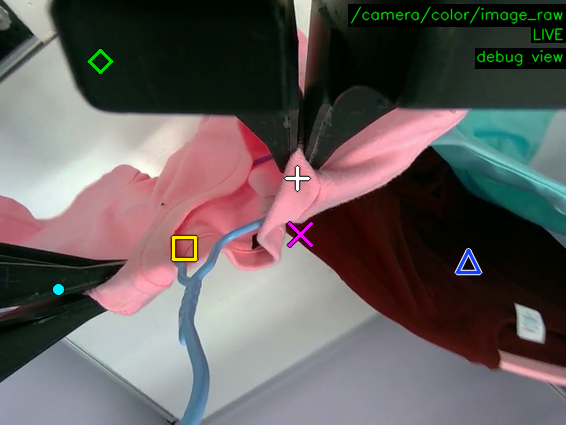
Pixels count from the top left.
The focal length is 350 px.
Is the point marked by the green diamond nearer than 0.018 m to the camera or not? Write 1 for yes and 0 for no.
0

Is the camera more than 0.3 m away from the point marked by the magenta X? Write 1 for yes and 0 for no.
1

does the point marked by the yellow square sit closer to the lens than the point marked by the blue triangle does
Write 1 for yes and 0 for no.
1

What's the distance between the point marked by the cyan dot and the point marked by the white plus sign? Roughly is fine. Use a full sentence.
Taking depth into account, the point marked by the cyan dot and the point marked by the white plus sign are 0.11 m apart.

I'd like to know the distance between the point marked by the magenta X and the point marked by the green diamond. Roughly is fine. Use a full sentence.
Measured in 3D, the distance from the point marked by the magenta X to the point marked by the green diamond is 0.42 m.

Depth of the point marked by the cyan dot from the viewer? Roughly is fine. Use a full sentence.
The point marked by the cyan dot sits 0.14 m from the camera.

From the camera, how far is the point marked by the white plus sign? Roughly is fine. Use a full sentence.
Along the camera's viewing axis, the point marked by the white plus sign is 0.12 m out.

